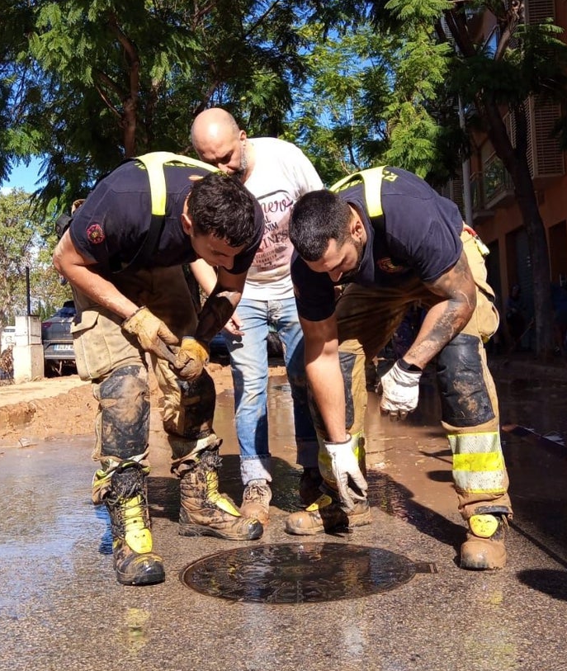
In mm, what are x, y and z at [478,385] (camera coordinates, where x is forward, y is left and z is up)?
(3657, -799, -203)

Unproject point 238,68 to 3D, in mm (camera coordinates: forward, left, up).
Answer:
(15669, 784, 4687)

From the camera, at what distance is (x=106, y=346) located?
12.4 ft

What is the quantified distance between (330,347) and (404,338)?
11.4m

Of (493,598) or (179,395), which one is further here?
(179,395)

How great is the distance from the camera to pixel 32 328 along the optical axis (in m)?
16.5

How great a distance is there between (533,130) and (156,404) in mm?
14209

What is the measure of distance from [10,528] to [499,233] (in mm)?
24259

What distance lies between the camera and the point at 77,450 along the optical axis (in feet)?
23.6

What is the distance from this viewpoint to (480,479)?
3595 mm

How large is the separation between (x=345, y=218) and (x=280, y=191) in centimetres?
121

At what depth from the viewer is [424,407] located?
30.5 ft

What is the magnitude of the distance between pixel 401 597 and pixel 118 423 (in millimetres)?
1361

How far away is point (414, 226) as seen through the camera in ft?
11.3

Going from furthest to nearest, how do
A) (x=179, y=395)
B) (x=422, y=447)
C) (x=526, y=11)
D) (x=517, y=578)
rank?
(x=526, y=11)
(x=422, y=447)
(x=179, y=395)
(x=517, y=578)

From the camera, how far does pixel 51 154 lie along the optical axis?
15.3 metres

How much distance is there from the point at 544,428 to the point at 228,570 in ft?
14.5

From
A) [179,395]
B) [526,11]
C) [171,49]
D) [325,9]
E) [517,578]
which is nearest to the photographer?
[517,578]

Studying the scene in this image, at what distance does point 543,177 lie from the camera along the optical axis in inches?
820

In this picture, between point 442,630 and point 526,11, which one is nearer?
point 442,630

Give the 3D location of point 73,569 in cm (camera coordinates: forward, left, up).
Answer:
(359, 84, -94)

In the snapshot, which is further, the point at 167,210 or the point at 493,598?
the point at 167,210

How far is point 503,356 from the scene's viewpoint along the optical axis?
743 inches
